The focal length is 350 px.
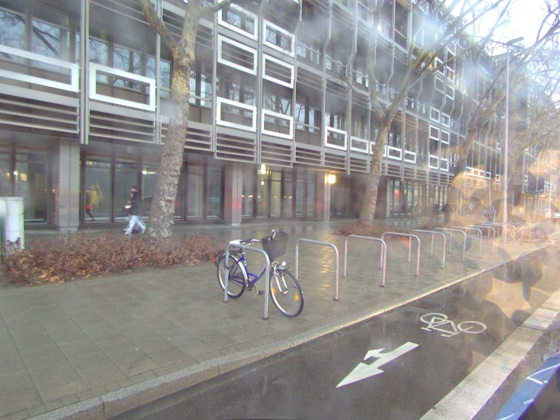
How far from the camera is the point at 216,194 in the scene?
23186mm

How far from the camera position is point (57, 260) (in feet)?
21.1

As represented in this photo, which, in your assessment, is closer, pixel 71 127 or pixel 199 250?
pixel 199 250

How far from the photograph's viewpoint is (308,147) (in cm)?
1853

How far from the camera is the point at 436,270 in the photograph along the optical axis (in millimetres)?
8279

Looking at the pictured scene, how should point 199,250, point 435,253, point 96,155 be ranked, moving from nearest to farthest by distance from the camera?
point 199,250
point 435,253
point 96,155

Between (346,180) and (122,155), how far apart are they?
1827 cm

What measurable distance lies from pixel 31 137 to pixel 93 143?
1.94 meters

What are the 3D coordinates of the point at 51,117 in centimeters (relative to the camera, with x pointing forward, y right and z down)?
(991, -678, -265)

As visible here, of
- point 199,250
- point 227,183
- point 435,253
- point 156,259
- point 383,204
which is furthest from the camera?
point 383,204

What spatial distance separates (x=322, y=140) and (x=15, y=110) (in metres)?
14.2

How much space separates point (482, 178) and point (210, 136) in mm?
37755

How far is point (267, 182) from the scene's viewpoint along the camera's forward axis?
73.3 ft

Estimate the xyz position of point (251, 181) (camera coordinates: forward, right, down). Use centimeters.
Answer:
(2178, -182, -172)

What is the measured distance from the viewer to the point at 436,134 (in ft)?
110

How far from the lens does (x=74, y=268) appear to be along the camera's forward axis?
5.99m

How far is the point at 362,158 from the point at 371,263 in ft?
52.4

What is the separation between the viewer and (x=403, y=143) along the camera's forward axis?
26.7 m

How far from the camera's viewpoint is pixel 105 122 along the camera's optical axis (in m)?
12.0

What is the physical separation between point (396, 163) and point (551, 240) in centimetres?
1095

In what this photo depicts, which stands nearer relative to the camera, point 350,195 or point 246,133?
point 246,133

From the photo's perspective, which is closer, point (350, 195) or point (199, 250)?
point (199, 250)

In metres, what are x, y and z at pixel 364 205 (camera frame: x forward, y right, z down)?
(15.78, 3.74, -0.20)
